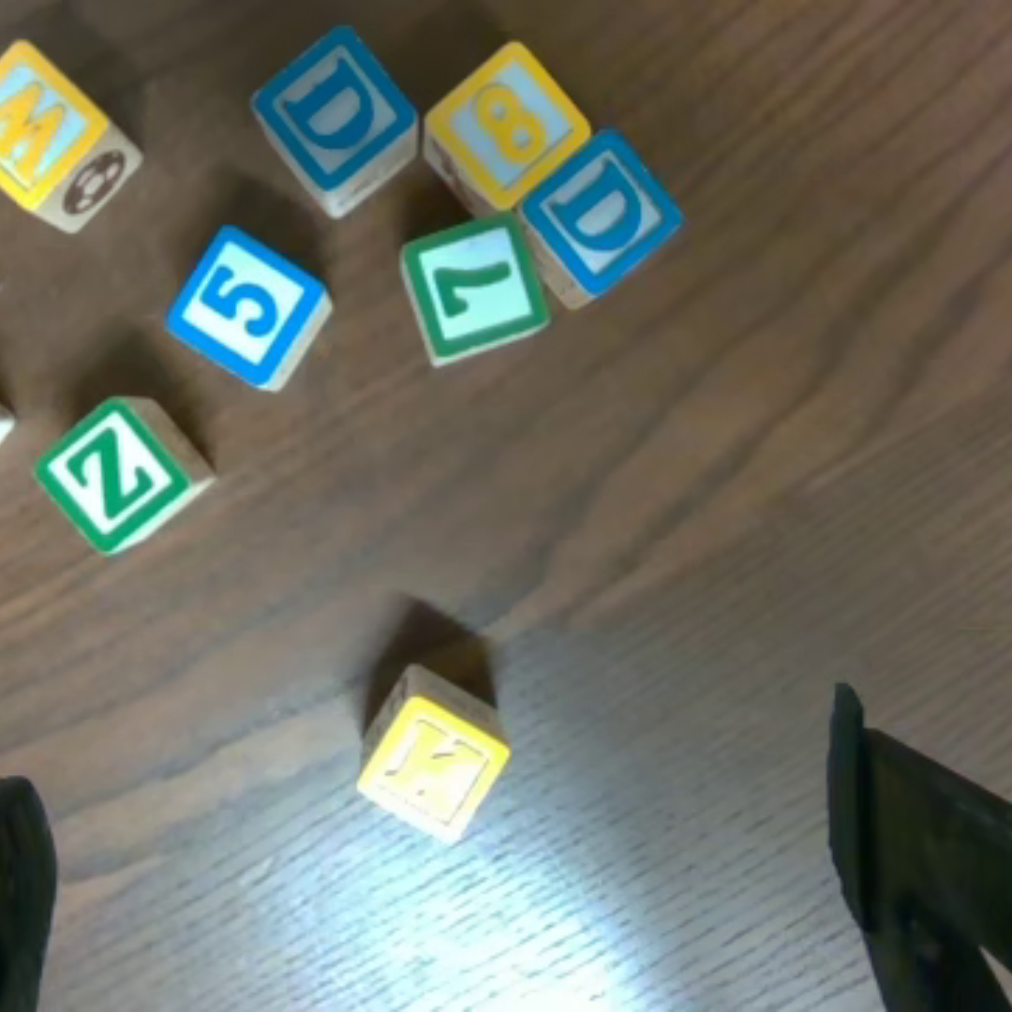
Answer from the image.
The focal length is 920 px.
<question>From the camera's view, which side of the yellow block at (23, 125) should you push, right or left, to slide it away from the green-edged block at (468, 265)?
[a] right [b] left</question>
<answer>[a]</answer>
<question>Told to pick the object farther right in the photo, which should the robot choose: the yellow block at (23, 125) or the green-edged block at (468, 265)?
[a] the yellow block [b] the green-edged block</question>
<answer>[b]</answer>
